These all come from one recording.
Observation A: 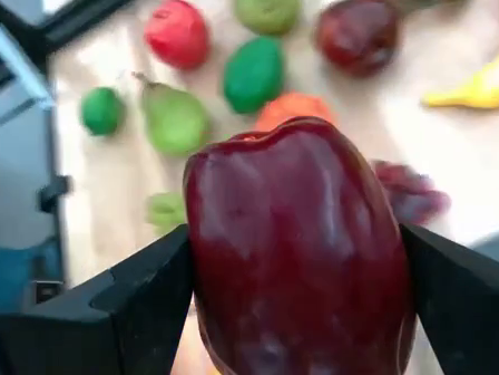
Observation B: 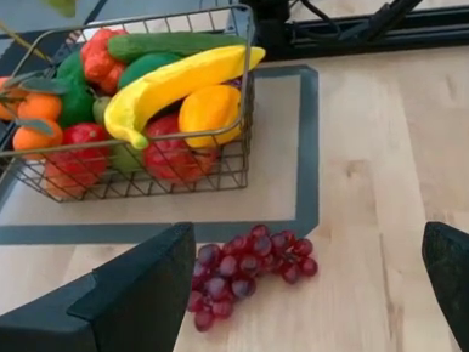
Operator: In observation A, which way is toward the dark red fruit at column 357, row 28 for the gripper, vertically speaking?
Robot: up
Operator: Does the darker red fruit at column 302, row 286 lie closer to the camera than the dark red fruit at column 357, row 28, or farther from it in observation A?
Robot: closer
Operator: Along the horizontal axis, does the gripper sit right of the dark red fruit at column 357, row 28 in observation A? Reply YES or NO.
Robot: NO
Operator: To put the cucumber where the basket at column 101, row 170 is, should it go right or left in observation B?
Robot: left
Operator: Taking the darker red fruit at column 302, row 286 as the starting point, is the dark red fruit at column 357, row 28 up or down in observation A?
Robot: up
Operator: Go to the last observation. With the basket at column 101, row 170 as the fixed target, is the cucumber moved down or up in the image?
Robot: down
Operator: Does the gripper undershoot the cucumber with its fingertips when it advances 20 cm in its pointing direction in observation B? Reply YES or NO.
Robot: YES
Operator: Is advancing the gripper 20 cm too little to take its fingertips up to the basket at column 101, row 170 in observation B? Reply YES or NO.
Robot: YES
